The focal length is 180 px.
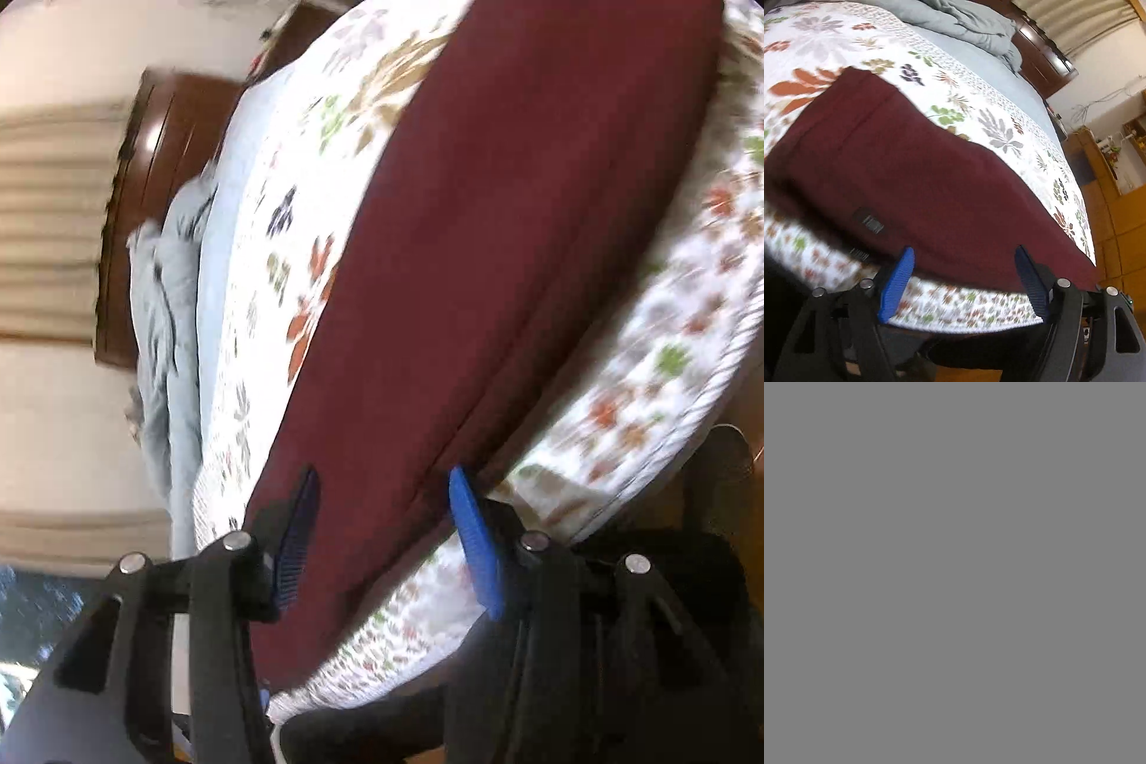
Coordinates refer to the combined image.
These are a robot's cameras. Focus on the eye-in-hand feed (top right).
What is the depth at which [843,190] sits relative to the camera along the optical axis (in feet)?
0.45

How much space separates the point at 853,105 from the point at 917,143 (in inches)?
3.78

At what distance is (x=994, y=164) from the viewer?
29.9 cm

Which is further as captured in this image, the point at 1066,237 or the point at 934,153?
the point at 1066,237

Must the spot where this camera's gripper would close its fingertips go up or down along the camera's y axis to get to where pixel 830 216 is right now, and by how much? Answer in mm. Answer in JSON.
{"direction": "up", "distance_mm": 21}

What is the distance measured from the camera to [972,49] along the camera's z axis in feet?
2.67

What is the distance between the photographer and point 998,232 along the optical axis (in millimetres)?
248

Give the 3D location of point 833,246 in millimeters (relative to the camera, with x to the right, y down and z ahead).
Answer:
(-112, 49, 133)

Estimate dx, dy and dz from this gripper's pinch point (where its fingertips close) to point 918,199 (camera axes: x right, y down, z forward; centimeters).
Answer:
(-4.5, -3.3, 6.0)

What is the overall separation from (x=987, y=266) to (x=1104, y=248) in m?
1.68

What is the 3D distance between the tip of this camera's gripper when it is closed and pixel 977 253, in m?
0.09

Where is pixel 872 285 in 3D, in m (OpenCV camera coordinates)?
(-0.039, 0.044, 0.070)

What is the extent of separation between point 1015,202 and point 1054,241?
16.0 cm

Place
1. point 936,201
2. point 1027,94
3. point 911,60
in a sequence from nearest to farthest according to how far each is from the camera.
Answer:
point 936,201, point 911,60, point 1027,94

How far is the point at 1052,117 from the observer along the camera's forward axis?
1.70m

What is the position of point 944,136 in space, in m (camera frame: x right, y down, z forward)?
(-0.016, -0.079, 0.253)

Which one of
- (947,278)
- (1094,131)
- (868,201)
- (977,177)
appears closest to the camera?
(868,201)

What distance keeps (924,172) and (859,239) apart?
10.4cm

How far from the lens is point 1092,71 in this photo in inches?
50.99

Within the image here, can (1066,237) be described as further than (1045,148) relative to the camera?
No

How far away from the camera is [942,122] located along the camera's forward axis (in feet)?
1.03

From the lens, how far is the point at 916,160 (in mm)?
206

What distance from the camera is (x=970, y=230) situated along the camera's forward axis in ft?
0.72

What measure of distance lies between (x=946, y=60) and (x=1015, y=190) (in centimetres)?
53.2

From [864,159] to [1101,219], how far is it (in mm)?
1921

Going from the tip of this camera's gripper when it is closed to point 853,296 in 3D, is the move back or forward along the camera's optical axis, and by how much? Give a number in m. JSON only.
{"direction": "back", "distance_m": 0.069}
